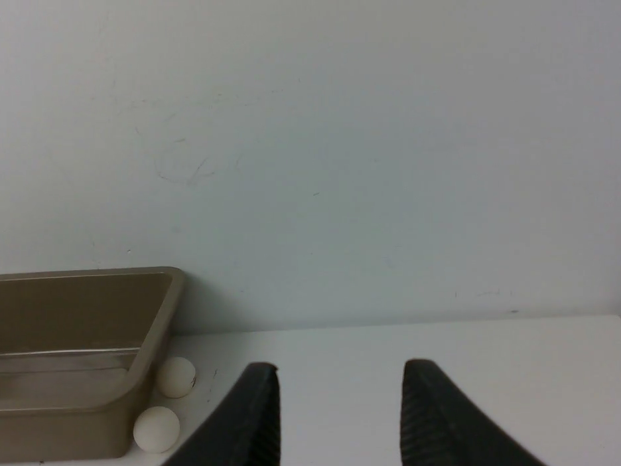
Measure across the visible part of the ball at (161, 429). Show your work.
Actual span ~ 3.9 cm
Edges: (133, 429), (179, 429)
Span in the image = 179 - 133 = 46 px
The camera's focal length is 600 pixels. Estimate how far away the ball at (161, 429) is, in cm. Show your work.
Distance = focal length * actual span / span in the image = 600 * 3.9 / 46 = 50.9 cm
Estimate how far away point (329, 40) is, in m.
0.559
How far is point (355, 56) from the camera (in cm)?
56.5
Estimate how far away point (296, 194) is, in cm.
63.2
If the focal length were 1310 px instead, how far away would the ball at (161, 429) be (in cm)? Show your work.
Distance = focal length * actual span / span in the image = 1310 * 3.9 / 46 = 111.1 cm
